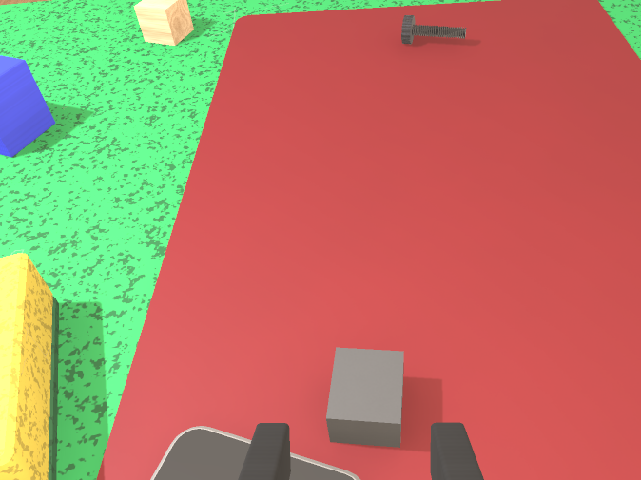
What two moves in the plane at right angles to the fingers would put the TCP in line with the block seen at column 164, row 18 (cm)?
Answer: 14.5 centimetres to the left, 16.2 centimetres up
What two moves in the plane at right angles to the fingers would put the TCP in line with the bolt (cm)?
Answer: 4.8 centimetres to the right, 14.9 centimetres up
What two moves in the plane at right angles to the fingers would put the TCP in line with point column 620, row 243 (cm)?
Answer: 12.2 centimetres to the right, 2.7 centimetres up
